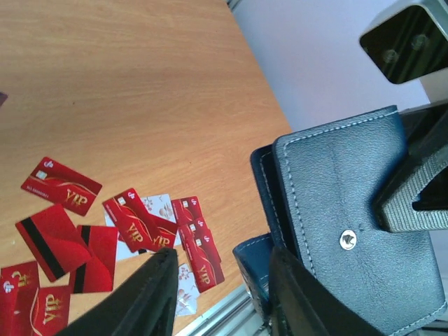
1. If a lamp at the camera lit two equally pale objects, which would get more light, the wallet at pixel column 320, row 175 or the red VIP card at pixel column 49, row 232?
the wallet
2. Were the photo printed and hung upside down on a wall, which of the wallet at pixel column 320, row 175 or the red VIP card at pixel column 49, row 232 would be seen nearer the floor?
the wallet
3. From the viewpoint of someone facing the lens, which side is the wallet at pixel column 320, row 175 on when compared to the red VIP card at pixel column 49, row 232, right or left?
left
4. Sliding the red credit card at pixel column 52, row 181 straight sideways in the image until it meets the wallet at pixel column 320, row 175, which direction would it travel: right or left?
right
5. After a quarter turn clockwise of the image, which of the red credit card at pixel column 52, row 181 or the red VIP card at pixel column 49, row 232 lies closer to the left edge?
the red VIP card
